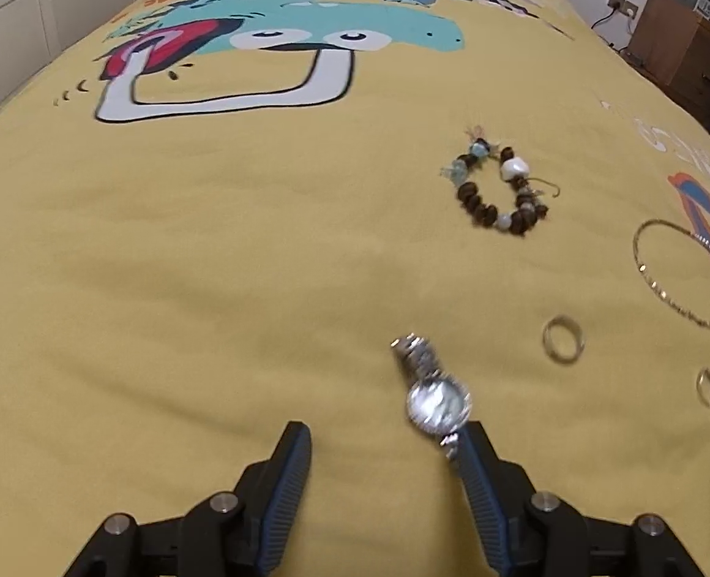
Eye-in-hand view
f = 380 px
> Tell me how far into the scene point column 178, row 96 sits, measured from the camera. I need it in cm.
It's roughly 25 cm from the lens.
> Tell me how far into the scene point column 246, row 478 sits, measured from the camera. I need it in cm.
Approximately 9 cm.
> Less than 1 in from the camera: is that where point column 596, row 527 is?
Nope
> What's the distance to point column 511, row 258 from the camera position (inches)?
7 in, roughly.
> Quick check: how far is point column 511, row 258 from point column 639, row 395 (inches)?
That's roughly 4 in.
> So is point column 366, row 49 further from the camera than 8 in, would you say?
Yep
